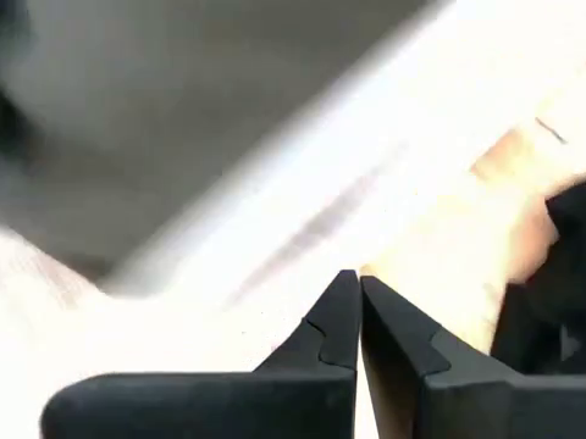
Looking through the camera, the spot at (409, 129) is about 256 mm away.
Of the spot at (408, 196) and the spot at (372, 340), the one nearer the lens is the spot at (372, 340).
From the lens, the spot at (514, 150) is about 238 mm away.
